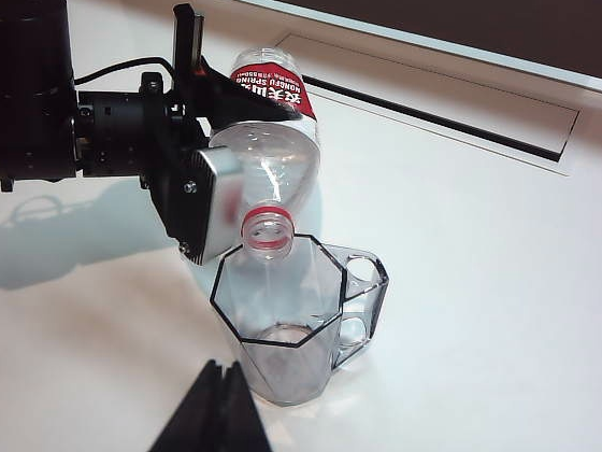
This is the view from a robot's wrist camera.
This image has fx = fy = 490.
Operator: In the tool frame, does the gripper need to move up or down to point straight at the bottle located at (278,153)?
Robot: down
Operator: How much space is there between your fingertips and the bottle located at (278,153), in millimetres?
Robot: 216
